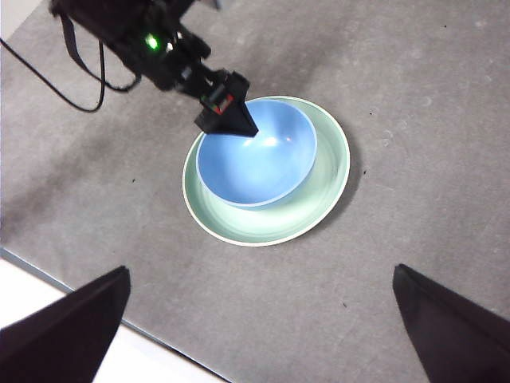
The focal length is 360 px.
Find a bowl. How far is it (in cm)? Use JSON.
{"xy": [255, 159], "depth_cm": 45.0}
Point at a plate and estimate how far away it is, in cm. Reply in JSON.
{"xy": [328, 171], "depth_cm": 41.8}
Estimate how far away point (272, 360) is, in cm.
34.5
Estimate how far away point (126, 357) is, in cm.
38.0
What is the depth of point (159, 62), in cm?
28.9
